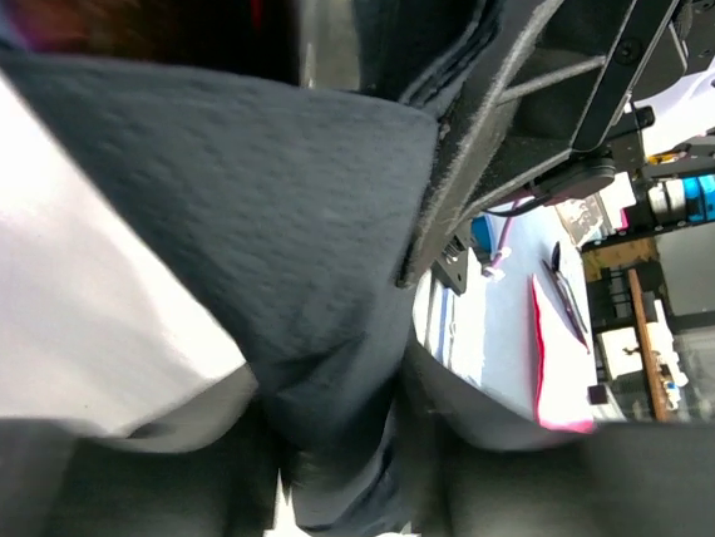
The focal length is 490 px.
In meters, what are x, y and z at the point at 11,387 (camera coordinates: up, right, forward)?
(-0.031, -0.091, 0.127)

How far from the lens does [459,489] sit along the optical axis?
0.202ft

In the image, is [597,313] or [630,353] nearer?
[630,353]

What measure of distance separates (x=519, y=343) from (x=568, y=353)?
18.8cm

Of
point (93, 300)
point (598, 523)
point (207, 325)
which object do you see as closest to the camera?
point (598, 523)

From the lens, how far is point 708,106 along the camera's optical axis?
294mm

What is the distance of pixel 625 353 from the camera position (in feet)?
11.347

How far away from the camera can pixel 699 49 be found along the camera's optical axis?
22.8 centimetres

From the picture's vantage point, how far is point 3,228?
0.441 feet

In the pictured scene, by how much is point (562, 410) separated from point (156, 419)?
22.46 inches

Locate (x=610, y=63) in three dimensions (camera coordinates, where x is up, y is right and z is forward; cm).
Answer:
(5.2, 6.4, 12.4)

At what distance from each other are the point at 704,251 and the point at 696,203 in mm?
820

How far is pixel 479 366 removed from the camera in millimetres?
396

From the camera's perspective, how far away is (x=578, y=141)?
135 mm

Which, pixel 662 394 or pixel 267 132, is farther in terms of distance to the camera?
pixel 662 394

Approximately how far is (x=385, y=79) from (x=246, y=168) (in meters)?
0.022

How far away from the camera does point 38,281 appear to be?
0.139 metres

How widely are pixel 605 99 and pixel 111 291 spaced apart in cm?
15.5

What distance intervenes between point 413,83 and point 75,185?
0.133 m

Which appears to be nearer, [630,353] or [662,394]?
[662,394]

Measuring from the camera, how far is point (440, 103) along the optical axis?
0.070 meters

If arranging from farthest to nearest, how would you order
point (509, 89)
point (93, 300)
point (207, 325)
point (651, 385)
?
point (651, 385)
point (207, 325)
point (93, 300)
point (509, 89)

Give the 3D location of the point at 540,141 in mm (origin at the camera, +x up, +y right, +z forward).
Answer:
(33, 48, 130)
